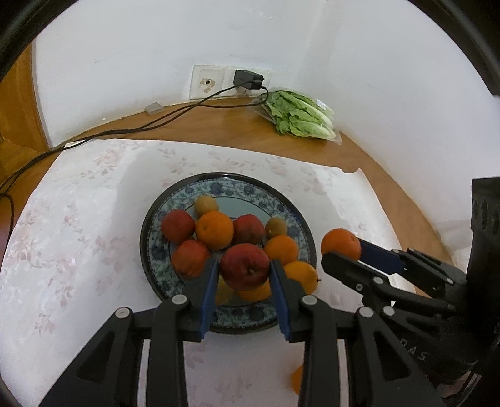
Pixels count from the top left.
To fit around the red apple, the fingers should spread 1.2 in.
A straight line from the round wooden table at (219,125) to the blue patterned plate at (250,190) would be 7.6 in long.
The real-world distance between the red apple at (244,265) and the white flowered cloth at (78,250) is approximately 6.8 in.
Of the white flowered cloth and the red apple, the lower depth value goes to the red apple.
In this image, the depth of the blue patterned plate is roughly 9.2 in.
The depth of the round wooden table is 13.7 in.
